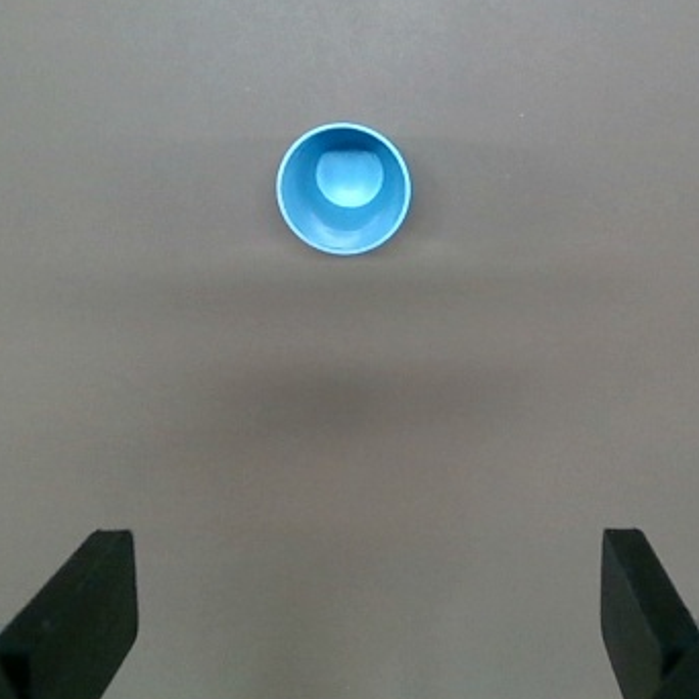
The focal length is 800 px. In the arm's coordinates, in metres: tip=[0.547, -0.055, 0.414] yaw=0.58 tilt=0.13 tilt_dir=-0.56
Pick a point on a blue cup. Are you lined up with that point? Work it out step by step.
Blue cup: pixel (344, 178)
Spot straight below the gripper: (374, 233)
Gap right in the image ≈ -0.020 m
Gap up in the image ≈ 0.029 m
Image right, in the arm's axes = (cos(yaw), sin(yaw)) = (cos(0.58), sin(0.58)) = (0.836, 0.548)
Image up, in the arm's axes = (-sin(yaw), cos(yaw)) = (-0.548, 0.836)
Move = gap right * image right + gap up * image up = -0.020 * (0.836, 0.548) + 0.029 * (-0.548, 0.836) = (-0.033, 0.013) m
Target = tip + move = (0.547, -0.055) + (-0.033, 0.013) = (0.514, -0.042) m
Distance to move = sqrt((-0.033)^2 + 0.013^2) = 0.035 m
Lined up (within 0.02 m)? 0.035 >= 0.02, so no
